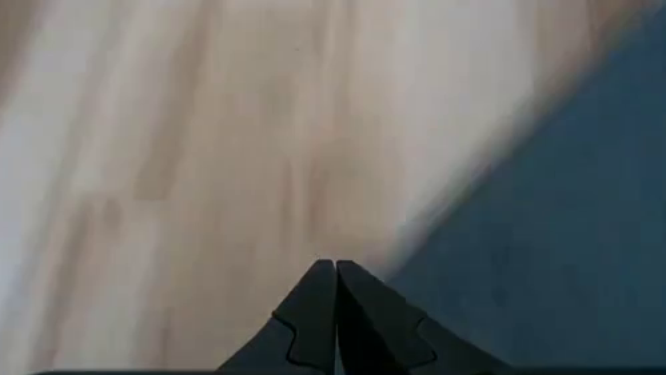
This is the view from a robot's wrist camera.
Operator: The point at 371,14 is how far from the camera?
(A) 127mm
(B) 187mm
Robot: B
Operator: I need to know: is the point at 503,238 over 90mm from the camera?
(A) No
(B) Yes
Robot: B
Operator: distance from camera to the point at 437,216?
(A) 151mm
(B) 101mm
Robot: A
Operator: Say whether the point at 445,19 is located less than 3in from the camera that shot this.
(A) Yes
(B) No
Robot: B
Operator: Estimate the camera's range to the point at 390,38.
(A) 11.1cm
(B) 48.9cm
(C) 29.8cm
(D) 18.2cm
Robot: D
